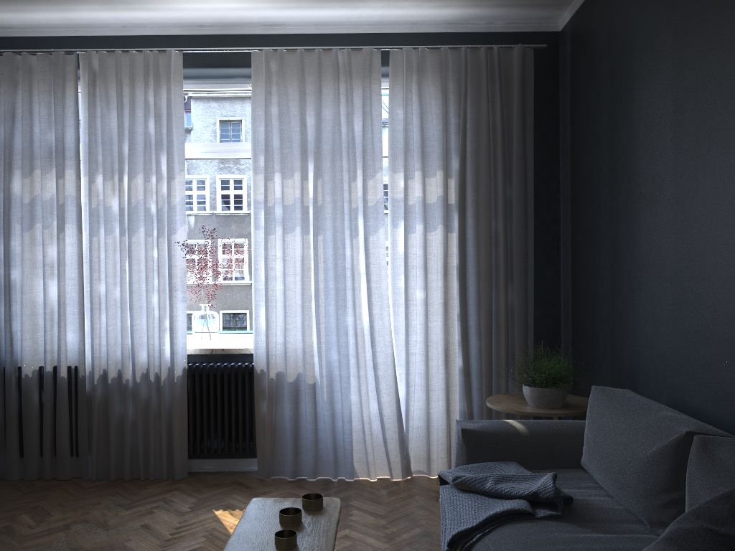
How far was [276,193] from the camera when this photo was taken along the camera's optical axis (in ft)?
13.5

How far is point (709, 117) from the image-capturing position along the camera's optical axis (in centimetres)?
246

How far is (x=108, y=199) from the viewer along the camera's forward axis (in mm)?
4080

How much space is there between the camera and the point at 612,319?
11.3ft

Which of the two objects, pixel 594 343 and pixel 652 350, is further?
pixel 594 343

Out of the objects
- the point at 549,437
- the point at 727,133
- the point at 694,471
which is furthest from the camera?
the point at 549,437

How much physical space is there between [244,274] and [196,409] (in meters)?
0.99

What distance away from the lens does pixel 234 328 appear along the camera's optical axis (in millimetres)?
4525

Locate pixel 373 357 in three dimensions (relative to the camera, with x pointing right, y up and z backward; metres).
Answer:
(0.04, -0.46, -4.07)

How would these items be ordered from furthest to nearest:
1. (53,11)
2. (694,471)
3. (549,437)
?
(53,11) → (549,437) → (694,471)

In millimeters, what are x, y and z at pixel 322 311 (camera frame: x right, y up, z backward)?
(-288, -163, -4085)

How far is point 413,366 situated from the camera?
4097mm

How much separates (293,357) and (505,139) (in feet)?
6.49

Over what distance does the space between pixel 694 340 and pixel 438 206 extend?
1.92m

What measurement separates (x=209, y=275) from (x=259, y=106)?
1.24 meters

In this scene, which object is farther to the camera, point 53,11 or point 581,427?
point 53,11

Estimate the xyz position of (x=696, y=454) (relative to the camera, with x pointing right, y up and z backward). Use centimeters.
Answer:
(101, -52, -195)

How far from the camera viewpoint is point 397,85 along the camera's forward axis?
4.12 metres

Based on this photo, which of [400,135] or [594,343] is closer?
[594,343]

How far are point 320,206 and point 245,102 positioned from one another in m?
1.06

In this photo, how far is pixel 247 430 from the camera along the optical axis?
4165 millimetres

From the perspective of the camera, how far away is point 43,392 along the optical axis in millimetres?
4166

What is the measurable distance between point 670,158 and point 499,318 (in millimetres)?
1617
